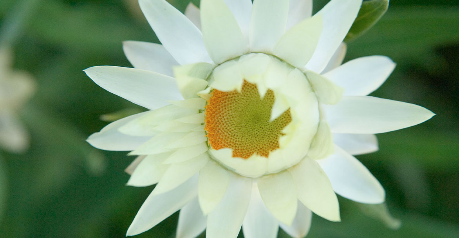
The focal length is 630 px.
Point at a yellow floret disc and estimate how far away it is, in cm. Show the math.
Location: (244, 122)
Opposite edges: (205, 111), (282, 133)
Size in pixels = √((282 − 205)² + (133 − 111)²) = 80 px
Real size ≈ 1.4 cm
Distance = focal length × real size ÷ size in pixels = 630 × 1.4 ÷ 80 = 11.0 cm
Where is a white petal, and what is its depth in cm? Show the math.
Location: (373, 115)
Opposite edges: (326, 115), (434, 114)
Size in pixels = √((434 − 326)² + (115 − 114)²) = 108 px
Real size ≈ 1.8 cm
Distance = focal length × real size ÷ size in pixels = 630 × 1.8 ÷ 108 = 10.5 cm
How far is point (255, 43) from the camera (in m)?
0.109
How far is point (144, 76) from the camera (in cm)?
10.8
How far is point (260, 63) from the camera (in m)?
0.104
